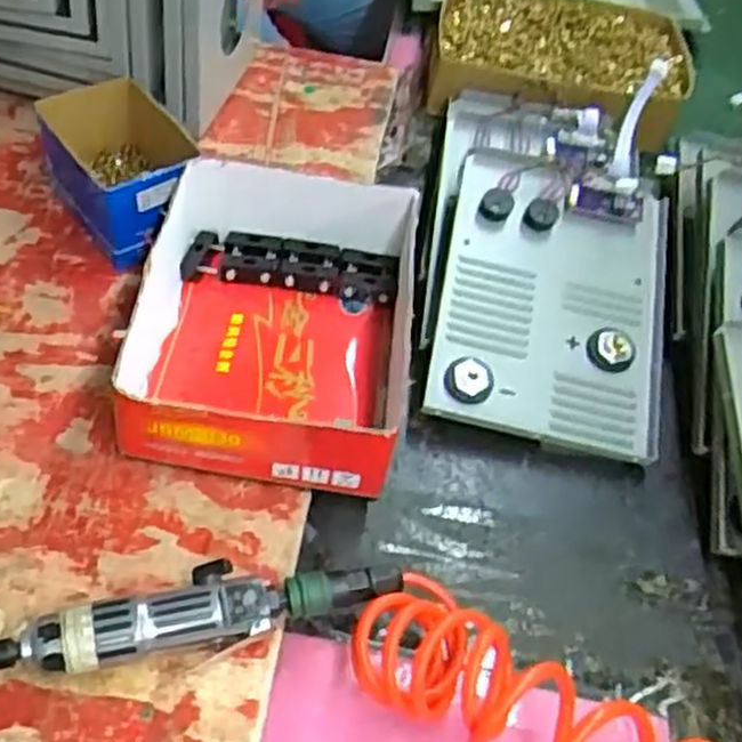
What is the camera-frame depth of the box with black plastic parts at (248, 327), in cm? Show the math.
Edges: (297, 172), (248, 478)
Physical size across the view: about 24.4 cm
Size in pixels = sqrt((297 - 248)^2 + (478 - 172)^2) = 310 px
Focal length: about 850 px
Distance from the camera = focal length * physical size / size in pixels = 850 * 24.4 / 310 = 66.9 cm
